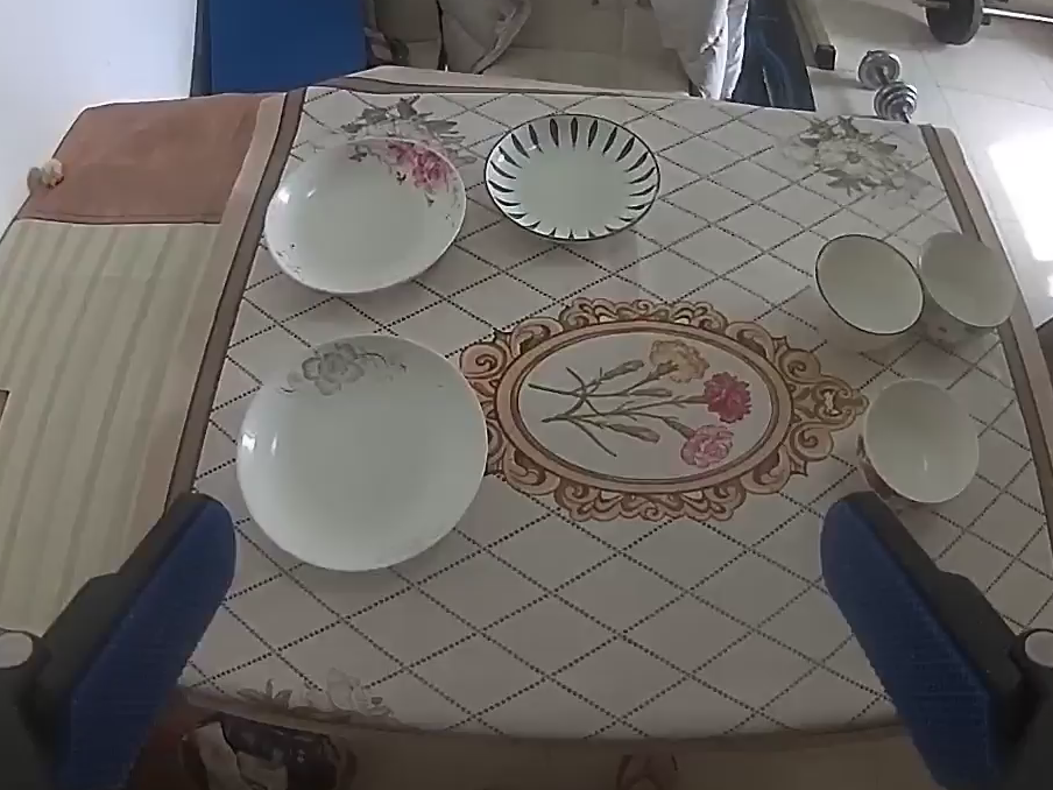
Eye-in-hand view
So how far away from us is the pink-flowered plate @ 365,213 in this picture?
approx. 74.2 centimeters

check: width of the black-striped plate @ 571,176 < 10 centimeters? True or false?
false

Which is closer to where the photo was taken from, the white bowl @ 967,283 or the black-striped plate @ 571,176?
the white bowl

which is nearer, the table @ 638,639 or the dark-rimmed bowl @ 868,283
the table

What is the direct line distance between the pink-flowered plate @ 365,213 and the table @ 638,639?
approx. 49.8 centimeters

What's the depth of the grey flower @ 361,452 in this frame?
approx. 58.5 centimeters

